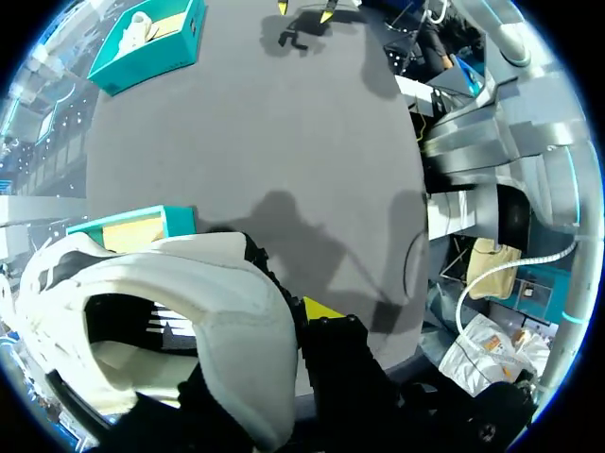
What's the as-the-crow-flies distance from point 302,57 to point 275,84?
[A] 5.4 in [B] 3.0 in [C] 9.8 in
A
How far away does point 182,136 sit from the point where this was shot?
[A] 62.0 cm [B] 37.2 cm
B
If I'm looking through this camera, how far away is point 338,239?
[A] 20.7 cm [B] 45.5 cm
B
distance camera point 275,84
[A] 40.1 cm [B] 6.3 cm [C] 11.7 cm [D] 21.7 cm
A
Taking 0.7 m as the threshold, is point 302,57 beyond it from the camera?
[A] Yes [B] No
B
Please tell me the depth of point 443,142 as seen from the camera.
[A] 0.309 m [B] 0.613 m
B
